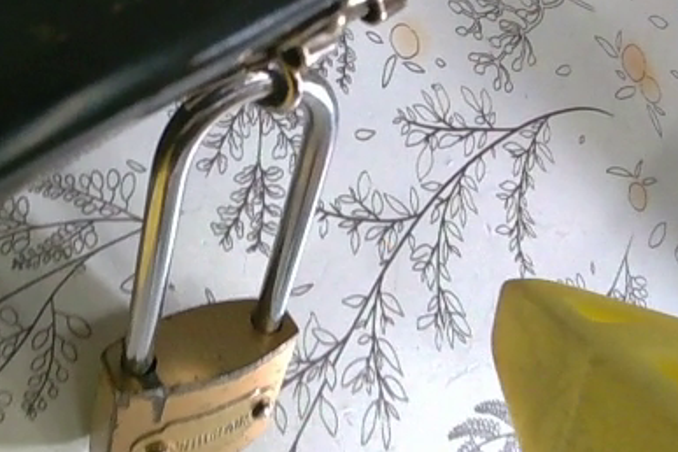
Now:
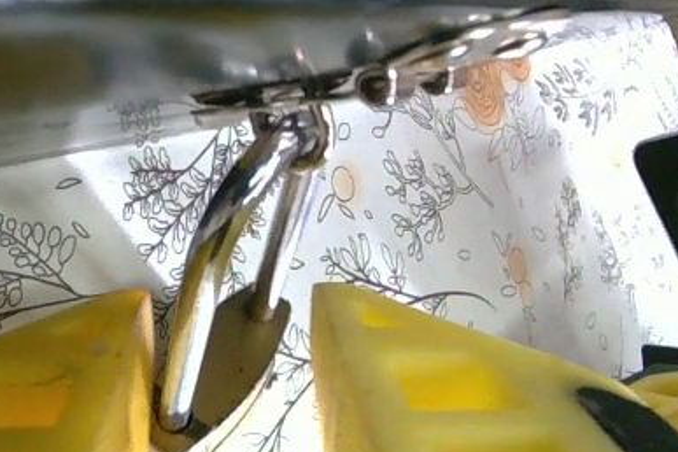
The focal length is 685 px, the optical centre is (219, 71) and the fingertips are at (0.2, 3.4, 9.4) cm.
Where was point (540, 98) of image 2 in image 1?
out of view
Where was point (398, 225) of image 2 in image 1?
[477, 63]
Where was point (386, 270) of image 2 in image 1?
[471, 112]
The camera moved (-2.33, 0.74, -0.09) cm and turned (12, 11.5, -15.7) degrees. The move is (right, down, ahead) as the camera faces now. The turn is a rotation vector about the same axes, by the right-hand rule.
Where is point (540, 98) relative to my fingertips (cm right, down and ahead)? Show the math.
In image 1: out of view, so can't triangulate
Depth ≈ 27.6 cm
Right of the camera = (x - centre x) × depth / focal length = (540 - 219) × 27.6 / 685 = 12.9 cm
Down from the camera = (y - centre y) × depth / focal length = (98 - 71) × 27.6 / 685 = 1.1 cm
From the fingertips = (right, down, depth) - fingertips = (12.9, 1.1, 27.6) - (0.2, 3.4, 9.4) = (12.7, -2.3, 18.2) cm
Between the fingers? no
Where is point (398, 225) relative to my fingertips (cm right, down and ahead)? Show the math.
In image 1: (477, 63)
Lens distortion: small
With the camera's turn undone = (477, 63) rotated by (-12, -11.5, 15.7) degrees = (309, 254)
Disparity in x = 309 - 398 = -89 px
Pixels from centre = 309 - 219 = 90 px
Depth = (focal length × move right - pixels from centre × move ahead) / disparity = (685 × (-2.33) - 90 × (-0.09)) / (-89) = (-1596.05 - (-8.1)) / (-89) = -1587.95 / (-89) = 17.8 cm
Right of the camera = (x - centre x) × depth / focal length = (398 - 219) × 17.8 / 685 = 4.7 cm
Down from the camera = (y - centre y) × depth / focal length = (225 - 71) × 17.8 / 685 = 4.0 cm
From the fingertips = (right, down, depth) - fingertips = (4.7, 4.0, 17.8) - (0.2, 3.4, 9.4) = (4.5, 0.6, 8.4) cm
Between the fingers? no
